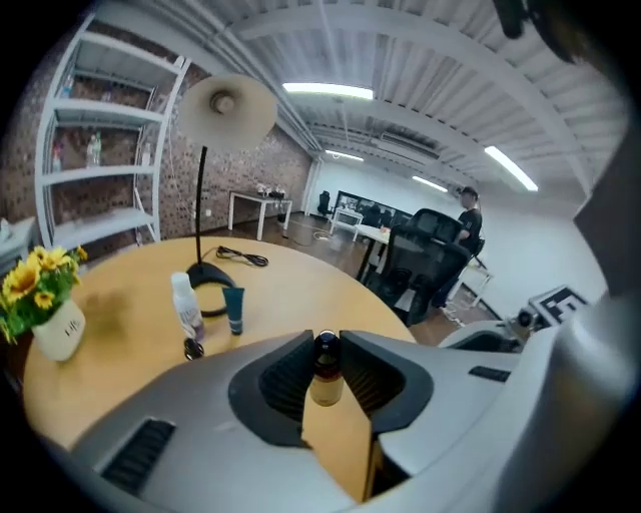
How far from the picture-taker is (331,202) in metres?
5.308

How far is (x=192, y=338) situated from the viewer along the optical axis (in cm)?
20.1

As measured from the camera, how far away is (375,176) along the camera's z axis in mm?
4793

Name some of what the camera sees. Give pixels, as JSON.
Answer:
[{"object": "brown bottle", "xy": [324, 381]}]

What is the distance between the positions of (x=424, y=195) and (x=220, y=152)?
19.056ft

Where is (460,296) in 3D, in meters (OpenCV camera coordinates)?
(3.140, 1.029, 2.714)

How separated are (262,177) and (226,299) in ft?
12.167

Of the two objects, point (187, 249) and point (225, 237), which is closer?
point (187, 249)

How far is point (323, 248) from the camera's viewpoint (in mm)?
3180

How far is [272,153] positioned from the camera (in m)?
3.191

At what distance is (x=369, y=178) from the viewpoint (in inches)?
190.97

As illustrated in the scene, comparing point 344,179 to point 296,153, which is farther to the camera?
point 344,179

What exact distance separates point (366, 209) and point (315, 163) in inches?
99.24

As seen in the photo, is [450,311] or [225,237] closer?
[225,237]

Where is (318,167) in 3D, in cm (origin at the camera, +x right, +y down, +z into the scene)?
(-18.7, -307.4, 511.8)

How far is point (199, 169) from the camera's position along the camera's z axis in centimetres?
27.4

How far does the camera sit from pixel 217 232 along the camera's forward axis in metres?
2.360

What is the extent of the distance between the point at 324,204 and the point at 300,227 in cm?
162.6
